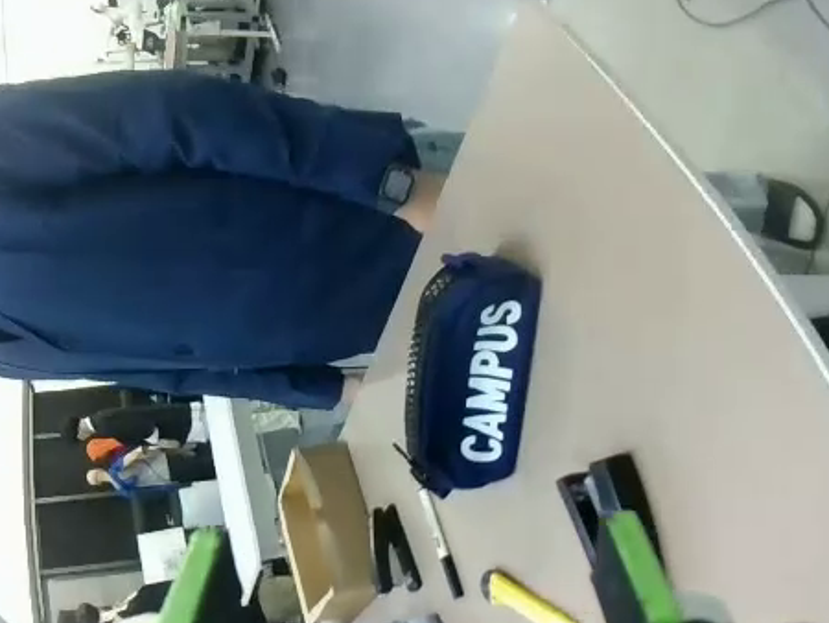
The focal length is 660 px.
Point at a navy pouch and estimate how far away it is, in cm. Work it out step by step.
Pixel: (474, 376)
Opposite edges: (407, 367), (528, 384)
Size in the image = √((528 − 407)² + (384 − 367)²) = 122 px
Physical size ≈ 10.5 cm
Depth = focal length × physical size ÷ size in the image = 660 × 10.5 ÷ 122 = 56.8 cm
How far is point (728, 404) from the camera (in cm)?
36.1
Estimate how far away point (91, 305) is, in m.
0.735
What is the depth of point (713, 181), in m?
0.986
